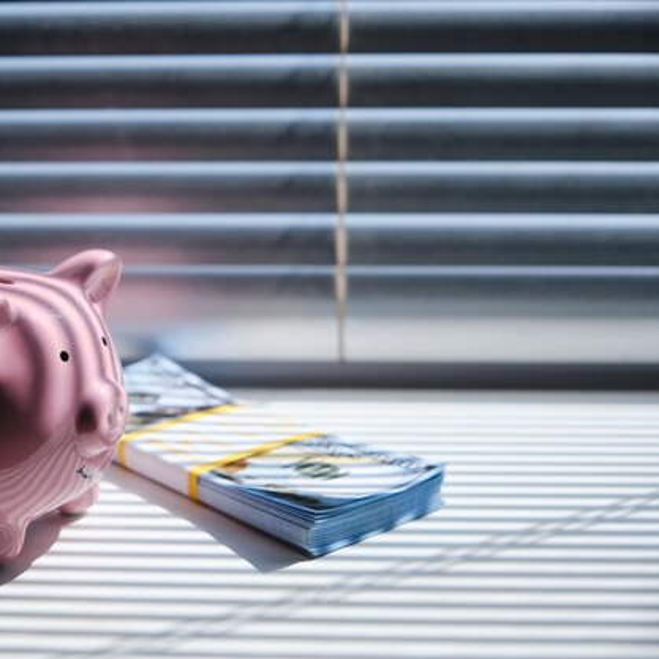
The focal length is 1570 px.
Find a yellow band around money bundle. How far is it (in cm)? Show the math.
Position in the image: (210, 463)
Endpoints: (117, 446), (321, 433)
Span in pixels = √((321 - 117)² + (446 - 433)²) = 204 px
Real span ≈ 8.4 cm
Distance = focal length × real span / span in pixels = 1570 × 8.4 / 204 = 64.6 cm
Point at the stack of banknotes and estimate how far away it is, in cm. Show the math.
Position in the image: (267, 463)
Endpoints: (131, 413), (425, 514)
Span in pixels = √((425 - 131)² + (514 - 413)²) = 311 px
Real span ≈ 12.8 cm
Distance = focal length × real span / span in pixels = 1570 × 12.8 / 311 = 64.6 cm
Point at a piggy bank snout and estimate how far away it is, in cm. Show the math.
Position in the image: (101, 413)
Endpoints: (95, 436), (111, 383)
Span in pixels = √((111 - 95)² + (436 - 383)²) = 55 px
Real span ≈ 2.1 cm
Distance = focal length × real span / span in pixels = 1570 × 2.1 / 55 = 59.9 cm
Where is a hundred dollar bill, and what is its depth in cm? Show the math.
Position in the image: (323, 471)
Endpoints: (204, 474), (433, 466)
Span in pixels = √((433 - 204)² + (474 - 466)²) = 229 px
Real span ≈ 9.2 cm
Distance = focal length × real span / span in pixels = 1570 × 9.2 / 229 = 63.1 cm
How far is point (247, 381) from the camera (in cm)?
82.0
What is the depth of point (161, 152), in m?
0.809
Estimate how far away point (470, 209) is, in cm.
80.4
